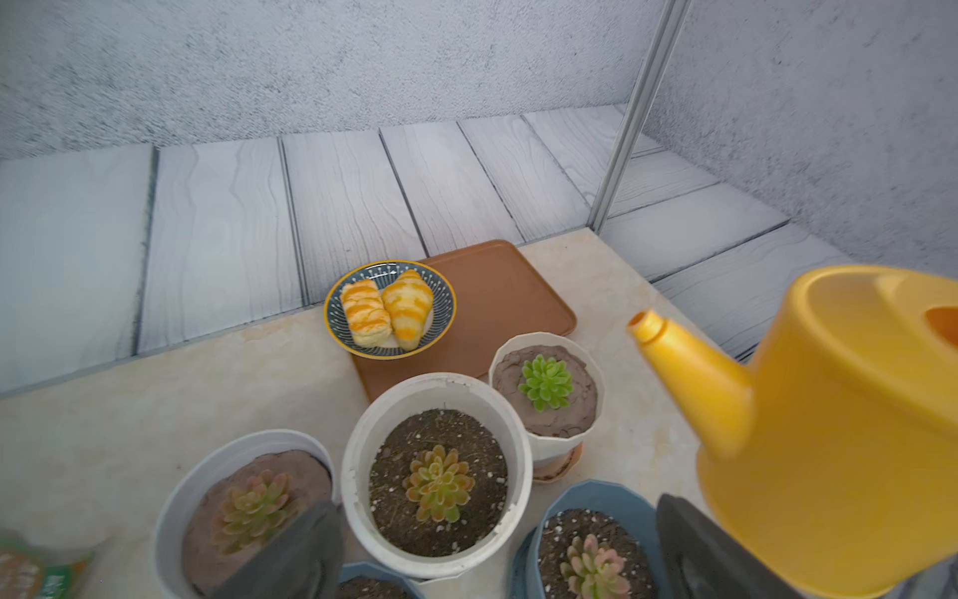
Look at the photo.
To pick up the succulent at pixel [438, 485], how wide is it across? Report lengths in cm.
5.7cm
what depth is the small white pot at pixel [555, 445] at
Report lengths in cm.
35.0cm
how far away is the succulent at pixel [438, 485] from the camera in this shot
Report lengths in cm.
30.4cm
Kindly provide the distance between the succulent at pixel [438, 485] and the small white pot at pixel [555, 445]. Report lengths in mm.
125mm
